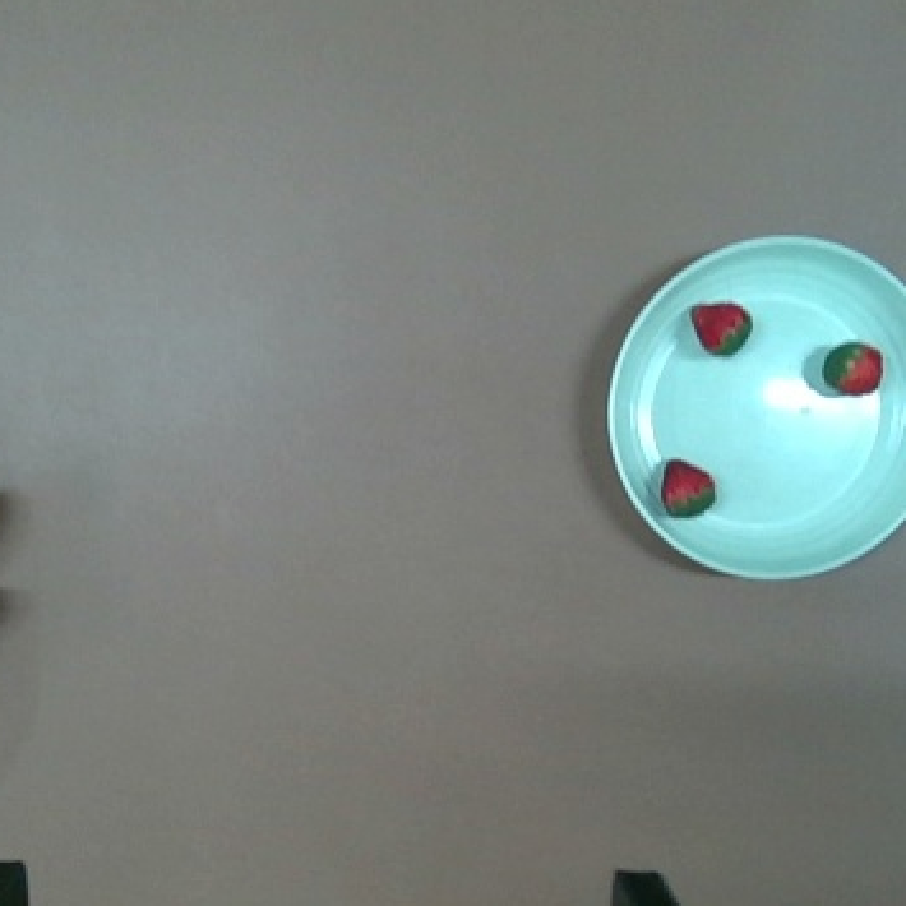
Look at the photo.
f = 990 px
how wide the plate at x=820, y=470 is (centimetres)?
I'd estimate 19.8 centimetres.

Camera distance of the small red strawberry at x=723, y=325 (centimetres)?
Maybe 56.5 centimetres.

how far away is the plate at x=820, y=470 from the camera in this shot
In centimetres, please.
59.9 centimetres, roughly.

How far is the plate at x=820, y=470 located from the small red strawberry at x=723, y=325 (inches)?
4.4 inches or so.

